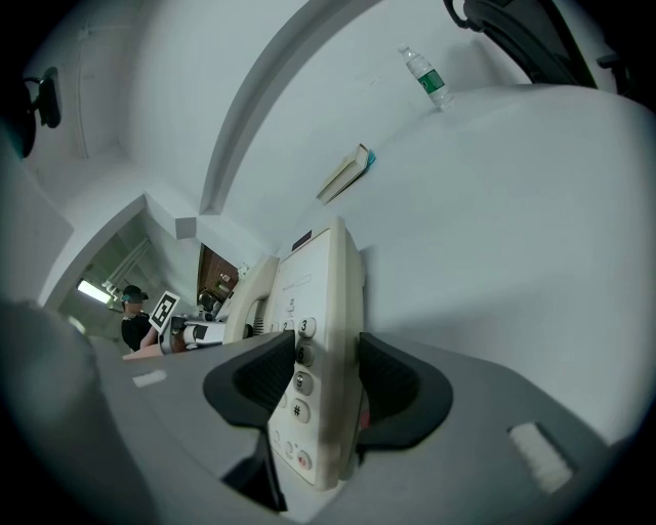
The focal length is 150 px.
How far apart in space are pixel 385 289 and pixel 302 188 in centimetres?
97.8

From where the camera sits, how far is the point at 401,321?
4.45 inches

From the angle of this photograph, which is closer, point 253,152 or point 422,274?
point 422,274

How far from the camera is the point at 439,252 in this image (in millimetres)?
121

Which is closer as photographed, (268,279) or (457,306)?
(457,306)

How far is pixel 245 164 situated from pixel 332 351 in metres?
1.236

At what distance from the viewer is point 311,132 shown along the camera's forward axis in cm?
70.6

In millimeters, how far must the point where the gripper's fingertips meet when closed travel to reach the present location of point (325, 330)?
8

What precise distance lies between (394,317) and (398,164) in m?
0.336

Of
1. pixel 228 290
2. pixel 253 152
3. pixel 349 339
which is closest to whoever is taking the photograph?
pixel 349 339

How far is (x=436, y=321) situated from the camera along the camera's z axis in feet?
0.302

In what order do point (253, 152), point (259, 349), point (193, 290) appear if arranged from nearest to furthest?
point (259, 349) → point (253, 152) → point (193, 290)

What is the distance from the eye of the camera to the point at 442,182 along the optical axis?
165mm

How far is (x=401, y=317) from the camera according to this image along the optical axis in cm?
11.5

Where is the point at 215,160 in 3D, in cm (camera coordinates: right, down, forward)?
(-77.4, -68.4, 82.9)

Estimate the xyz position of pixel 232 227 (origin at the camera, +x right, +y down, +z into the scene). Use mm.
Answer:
(-925, -312, 1352)

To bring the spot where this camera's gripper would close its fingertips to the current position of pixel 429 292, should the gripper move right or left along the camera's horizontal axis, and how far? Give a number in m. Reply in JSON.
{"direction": "right", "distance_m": 0.087}

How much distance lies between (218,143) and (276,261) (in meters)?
1.092

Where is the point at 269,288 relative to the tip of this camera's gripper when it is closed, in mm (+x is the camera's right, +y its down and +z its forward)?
(-58, -21, 57)

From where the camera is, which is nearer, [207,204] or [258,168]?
[258,168]

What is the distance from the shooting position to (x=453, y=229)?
0.121m

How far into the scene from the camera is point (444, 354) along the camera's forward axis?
0.064 m

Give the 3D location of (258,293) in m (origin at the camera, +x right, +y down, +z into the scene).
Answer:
(-0.074, 0.037, 0.157)

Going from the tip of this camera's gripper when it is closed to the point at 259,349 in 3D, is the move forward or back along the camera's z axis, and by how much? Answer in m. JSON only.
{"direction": "back", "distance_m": 0.028}

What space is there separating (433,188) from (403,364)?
0.211m

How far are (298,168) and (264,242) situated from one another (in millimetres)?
822

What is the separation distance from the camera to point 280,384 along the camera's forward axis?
0.087 meters
